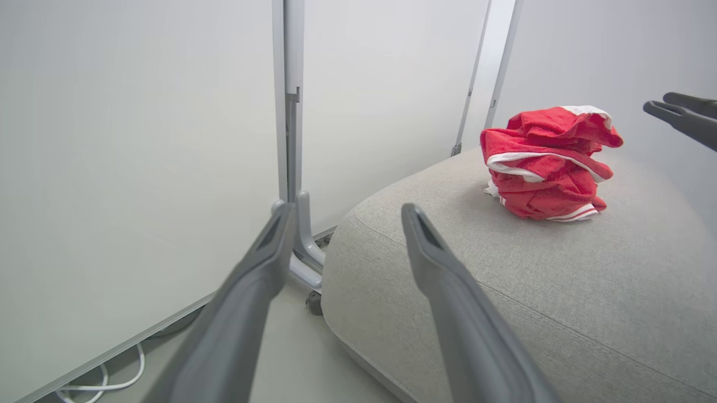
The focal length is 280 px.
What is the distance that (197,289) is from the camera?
22.92 inches

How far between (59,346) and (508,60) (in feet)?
5.440

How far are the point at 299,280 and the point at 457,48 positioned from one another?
1117 millimetres

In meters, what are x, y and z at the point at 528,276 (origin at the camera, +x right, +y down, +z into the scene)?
(0.195, 0.086, 0.316)

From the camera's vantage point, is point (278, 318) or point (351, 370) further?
point (278, 318)

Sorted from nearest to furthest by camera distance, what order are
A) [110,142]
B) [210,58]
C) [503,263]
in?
[503,263] < [110,142] < [210,58]

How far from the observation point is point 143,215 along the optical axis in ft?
1.489

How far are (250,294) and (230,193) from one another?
0.550 meters

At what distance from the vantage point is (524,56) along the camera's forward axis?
3.823 feet

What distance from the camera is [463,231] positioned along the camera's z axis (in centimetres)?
38.5

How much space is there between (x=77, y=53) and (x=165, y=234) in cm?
29.9

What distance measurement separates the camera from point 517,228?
0.387m

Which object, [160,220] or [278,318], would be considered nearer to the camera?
[160,220]

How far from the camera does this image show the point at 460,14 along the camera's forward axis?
1079 mm

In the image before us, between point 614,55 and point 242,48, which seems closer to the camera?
point 242,48

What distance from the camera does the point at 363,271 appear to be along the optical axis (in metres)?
0.414

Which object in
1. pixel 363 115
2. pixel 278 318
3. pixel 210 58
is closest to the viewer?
pixel 210 58

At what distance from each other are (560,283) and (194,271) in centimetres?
61.7

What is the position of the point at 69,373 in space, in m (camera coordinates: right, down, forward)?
(-0.484, 0.290, 0.436)

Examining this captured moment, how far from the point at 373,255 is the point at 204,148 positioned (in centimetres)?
36.1

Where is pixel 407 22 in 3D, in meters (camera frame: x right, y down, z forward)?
(0.151, -0.554, 0.827)

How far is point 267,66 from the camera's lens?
1.761 ft

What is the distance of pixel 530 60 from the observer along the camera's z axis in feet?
3.786
